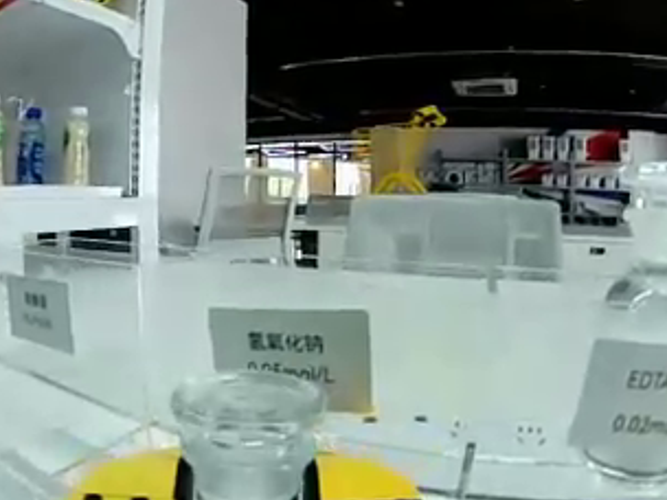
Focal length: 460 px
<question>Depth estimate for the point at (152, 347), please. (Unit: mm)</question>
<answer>The point at (152, 347) sits about 145 millimeters away.</answer>
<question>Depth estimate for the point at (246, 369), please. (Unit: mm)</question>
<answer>The point at (246, 369) sits about 131 millimeters away.</answer>
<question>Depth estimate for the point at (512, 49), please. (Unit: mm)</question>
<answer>The point at (512, 49) sits about 4325 millimeters away.</answer>
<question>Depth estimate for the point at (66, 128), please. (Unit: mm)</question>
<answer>The point at (66, 128) sits about 828 millimeters away.</answer>
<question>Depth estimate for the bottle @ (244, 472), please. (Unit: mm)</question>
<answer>The bottle @ (244, 472) sits about 96 millimeters away.</answer>
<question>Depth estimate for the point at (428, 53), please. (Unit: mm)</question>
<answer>The point at (428, 53) sits about 4612 millimeters away.</answer>
